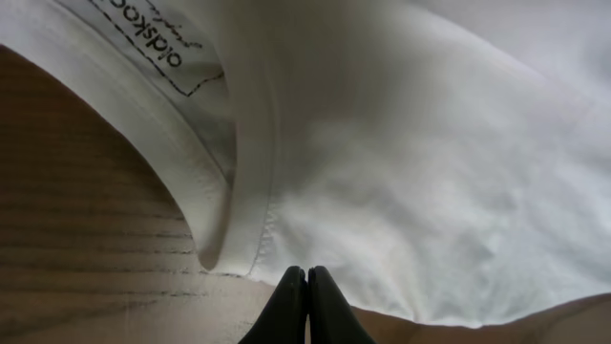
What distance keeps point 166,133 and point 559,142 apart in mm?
181

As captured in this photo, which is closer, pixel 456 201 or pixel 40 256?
pixel 40 256

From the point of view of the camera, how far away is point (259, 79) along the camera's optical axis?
0.376ft

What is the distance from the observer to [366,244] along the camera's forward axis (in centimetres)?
14.2

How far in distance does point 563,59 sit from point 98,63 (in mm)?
191

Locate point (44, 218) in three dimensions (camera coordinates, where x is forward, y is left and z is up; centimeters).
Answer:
(11.6, 10.0, -1.7)

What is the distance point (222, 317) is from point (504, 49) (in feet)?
0.572

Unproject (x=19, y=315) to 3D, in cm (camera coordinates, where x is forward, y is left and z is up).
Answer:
(12.3, 11.5, -5.7)

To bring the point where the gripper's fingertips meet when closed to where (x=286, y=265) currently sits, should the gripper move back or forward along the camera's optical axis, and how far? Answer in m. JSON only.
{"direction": "forward", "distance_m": 0.039}

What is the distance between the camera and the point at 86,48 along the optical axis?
0.101 m

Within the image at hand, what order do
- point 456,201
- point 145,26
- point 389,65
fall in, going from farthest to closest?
1. point 456,201
2. point 389,65
3. point 145,26

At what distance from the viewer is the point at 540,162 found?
0.154 metres

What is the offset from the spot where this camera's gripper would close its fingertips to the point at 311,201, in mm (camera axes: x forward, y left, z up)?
(35, -3, 22)

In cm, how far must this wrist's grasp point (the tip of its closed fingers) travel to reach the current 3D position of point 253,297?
5.8

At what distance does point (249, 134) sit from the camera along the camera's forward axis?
0.119 meters

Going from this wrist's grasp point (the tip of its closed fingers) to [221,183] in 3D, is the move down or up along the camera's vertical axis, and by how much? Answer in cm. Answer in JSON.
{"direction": "up", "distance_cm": 2.9}

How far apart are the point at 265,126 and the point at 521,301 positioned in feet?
0.577

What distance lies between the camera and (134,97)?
0.108m

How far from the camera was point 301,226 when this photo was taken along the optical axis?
0.432 feet

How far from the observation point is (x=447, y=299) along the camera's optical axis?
0.162 m

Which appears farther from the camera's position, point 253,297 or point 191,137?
point 253,297

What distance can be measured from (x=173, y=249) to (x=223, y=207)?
0.099 ft

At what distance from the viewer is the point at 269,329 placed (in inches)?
2.35

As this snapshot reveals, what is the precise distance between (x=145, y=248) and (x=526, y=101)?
18.1 cm

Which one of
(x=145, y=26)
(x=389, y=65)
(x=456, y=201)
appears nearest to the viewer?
(x=145, y=26)

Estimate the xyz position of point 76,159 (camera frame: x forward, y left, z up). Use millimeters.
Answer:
(114, 86, 5)

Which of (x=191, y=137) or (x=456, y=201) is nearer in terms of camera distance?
(x=191, y=137)
